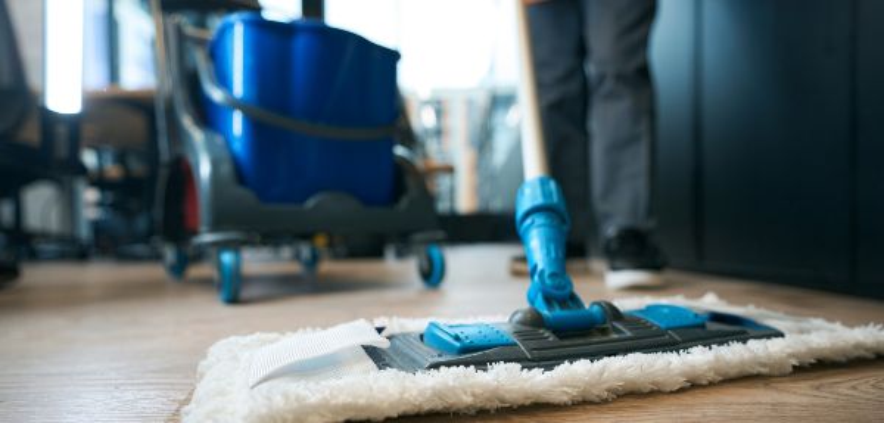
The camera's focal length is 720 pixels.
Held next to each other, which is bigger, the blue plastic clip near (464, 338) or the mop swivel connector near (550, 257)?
In real life, the mop swivel connector.
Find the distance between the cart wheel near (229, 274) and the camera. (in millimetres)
It's about 1196 mm away.
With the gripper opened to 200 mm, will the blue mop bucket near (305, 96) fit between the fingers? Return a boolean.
False
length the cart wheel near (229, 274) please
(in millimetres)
I make the cart wheel near (229, 274) about 91 mm.
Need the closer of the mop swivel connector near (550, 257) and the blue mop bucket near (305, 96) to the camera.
I'd say the mop swivel connector.
